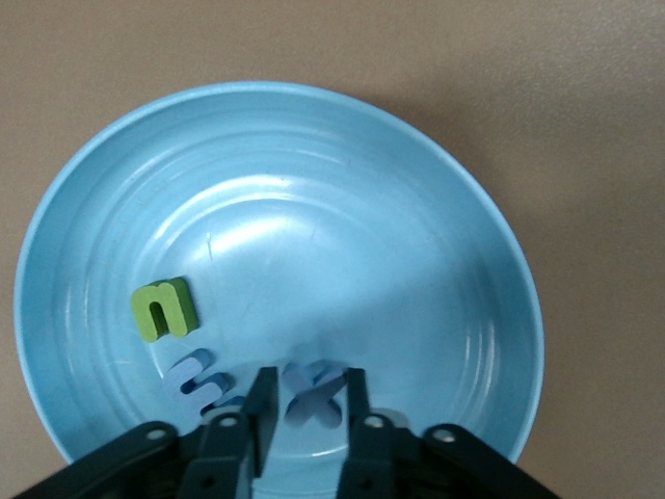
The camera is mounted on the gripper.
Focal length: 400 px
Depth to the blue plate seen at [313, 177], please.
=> Around 0.152 meters
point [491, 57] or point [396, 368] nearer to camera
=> Point [491, 57]
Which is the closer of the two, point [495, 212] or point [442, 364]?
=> Point [495, 212]
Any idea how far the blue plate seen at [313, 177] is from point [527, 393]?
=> Around 0.109 meters
